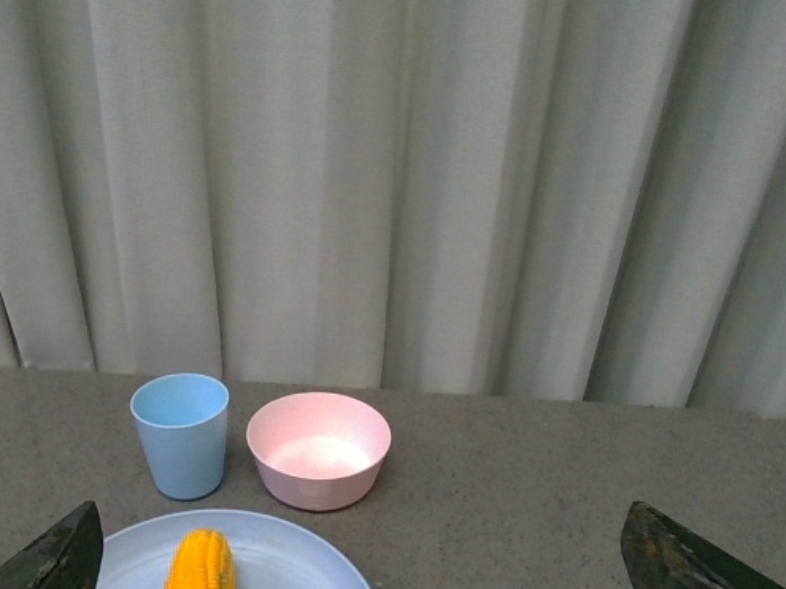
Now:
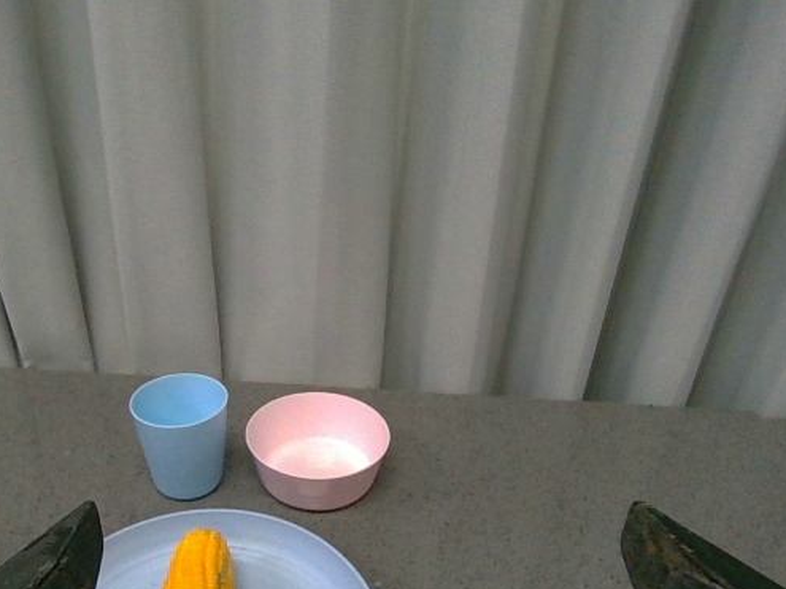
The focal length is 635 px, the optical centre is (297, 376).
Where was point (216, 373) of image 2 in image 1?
[217, 373]
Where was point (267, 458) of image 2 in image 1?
[268, 458]
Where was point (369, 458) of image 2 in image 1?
[370, 458]
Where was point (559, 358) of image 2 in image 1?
[560, 358]
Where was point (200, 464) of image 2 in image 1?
[201, 464]
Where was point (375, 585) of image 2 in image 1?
[376, 585]
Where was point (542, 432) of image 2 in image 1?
[542, 433]
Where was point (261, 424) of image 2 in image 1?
[262, 424]
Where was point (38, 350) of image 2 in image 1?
[39, 349]
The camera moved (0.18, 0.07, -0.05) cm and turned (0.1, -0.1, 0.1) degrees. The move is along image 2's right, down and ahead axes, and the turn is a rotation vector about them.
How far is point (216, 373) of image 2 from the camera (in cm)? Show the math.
In image 1: (217, 373)
Lens distortion: small
Without the rotation = (217, 373) rotated by (-0.1, 0.1, -0.1) degrees = (218, 374)
Parallax in x = 218 - 216 = 2 px, too small to triangulate
Depth by eye ≈ 68.2 cm
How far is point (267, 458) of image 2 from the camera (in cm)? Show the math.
In image 1: (268, 458)
Lens distortion: small
Without the rotation = (268, 458) rotated by (-0.1, 0.1, -0.1) degrees = (269, 459)
Parallax in x = 269 - 267 = 2 px, too small to triangulate
Depth by eye ≈ 54.4 cm
